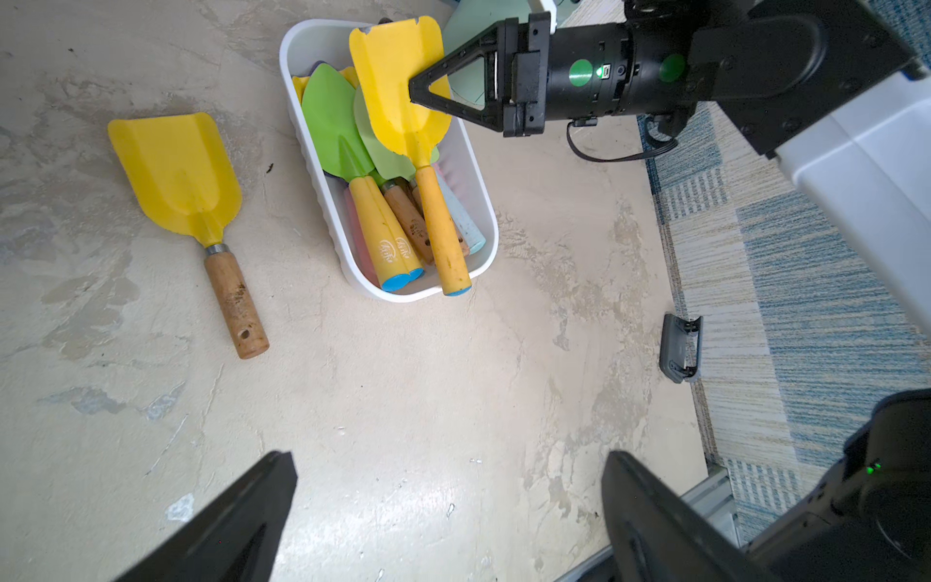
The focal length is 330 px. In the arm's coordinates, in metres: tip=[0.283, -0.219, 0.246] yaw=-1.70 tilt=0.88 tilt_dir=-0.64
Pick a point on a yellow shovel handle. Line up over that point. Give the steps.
Yellow shovel handle: pixel (441, 229)
Where the gripper would land: (316, 407)
Error right in the picture ≈ 0.063 m
Error up in the picture ≈ 0.129 m
Picture right, in the arm's axes = (cos(yaw), sin(yaw)) = (cos(-1.70), sin(-1.70)) = (-0.129, -0.992)
Picture up, in the arm's axes = (-sin(yaw), cos(yaw)) = (0.992, -0.129)
Move = error right × picture right + error up × picture up = 0.063 × (-0.129, -0.992) + 0.129 × (0.992, -0.129) = (0.120, -0.079) m
Goal = tip + move = (0.283, -0.219) + (0.120, -0.079) = (0.403, -0.298) m
Length of the move = √(0.120² + (-0.079)²) = 0.144 m
Lined up to begin with (within 0.02 m)? 0.144 ≥ 0.02, so no
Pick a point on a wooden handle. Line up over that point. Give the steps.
Wooden handle: pixel (247, 332)
Where the gripper would land: (316, 407)
Error right in the picture ≈ -0.058 m
Error up in the picture ≈ 0.054 m
Picture right, in the arm's axes = (cos(yaw), sin(yaw)) = (cos(-1.70), sin(-1.70)) = (-0.129, -0.992)
Picture up, in the arm's axes = (-sin(yaw), cos(yaw)) = (0.992, -0.129)
Move = error right × picture right + error up × picture up = -0.058 × (-0.129, -0.992) + 0.054 × (0.992, -0.129) = (0.061, 0.051) m
Goal = tip + move = (0.283, -0.219) + (0.061, 0.051) = (0.344, -0.168) m
Length of the move = √(0.061² + 0.051²) = 0.080 m
Lined up to begin with (within 0.02 m)? 0.080 ≥ 0.02, so no
